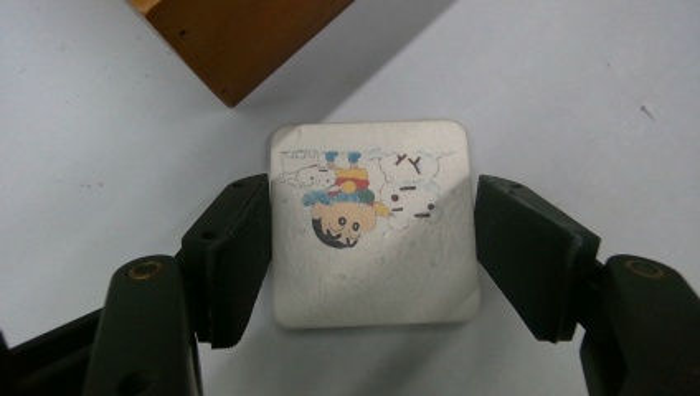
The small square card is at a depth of 9.2 centimeters.
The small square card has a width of 5.2 centimeters.
